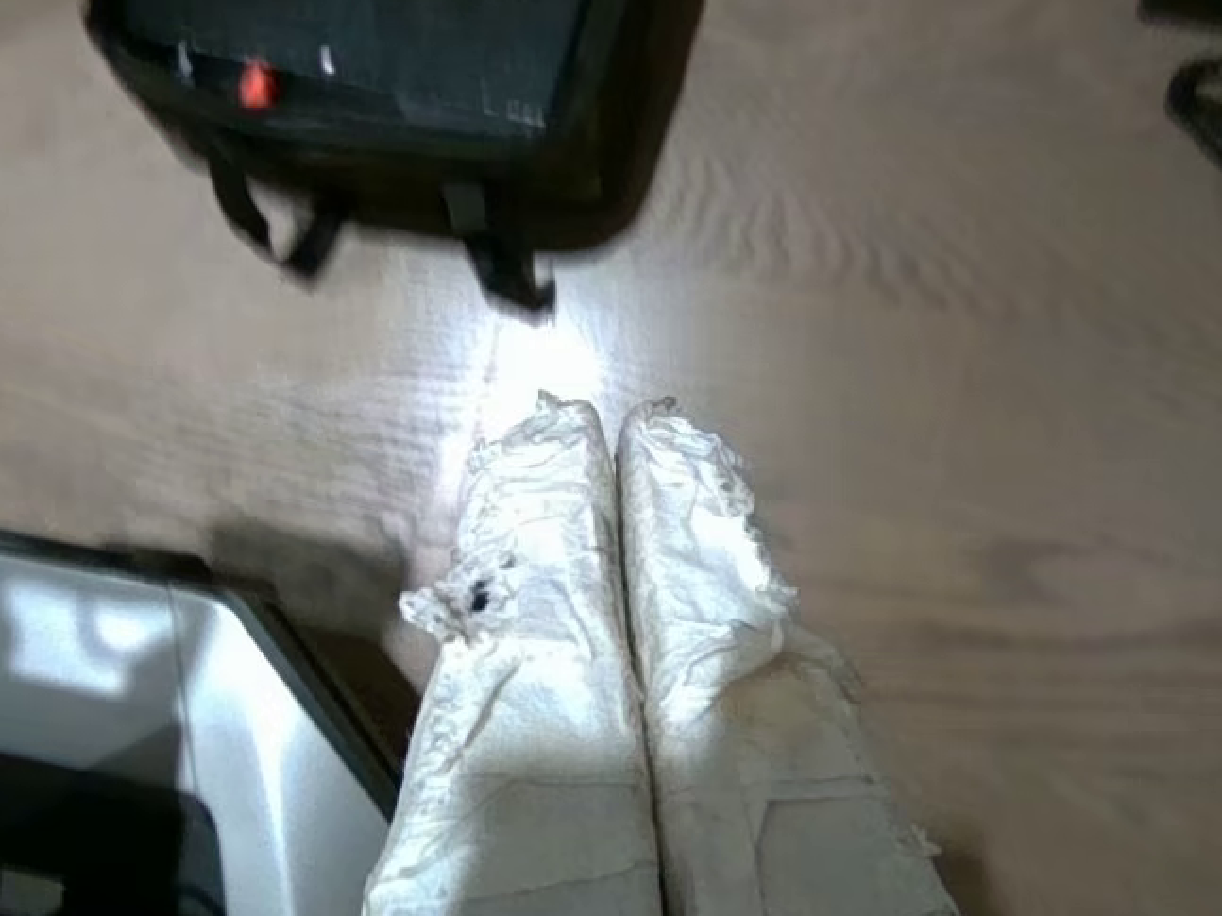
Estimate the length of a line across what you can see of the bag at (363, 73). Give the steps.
True size ≈ 36.5 cm
Edge pixels: (118, 73), (680, 73)
Apparent size = 680 − 118 = 562 px
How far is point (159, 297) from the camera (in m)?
0.849
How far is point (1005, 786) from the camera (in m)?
0.772
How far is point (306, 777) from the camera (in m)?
0.575
